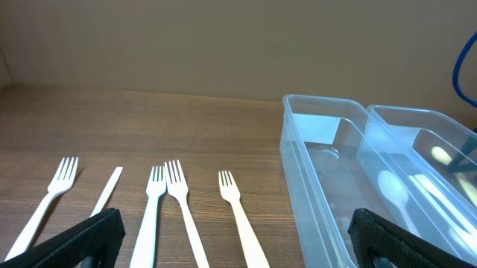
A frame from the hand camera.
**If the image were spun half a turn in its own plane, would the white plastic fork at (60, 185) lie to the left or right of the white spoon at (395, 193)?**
right

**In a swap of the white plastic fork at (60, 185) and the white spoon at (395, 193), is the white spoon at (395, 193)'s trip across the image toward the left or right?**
left

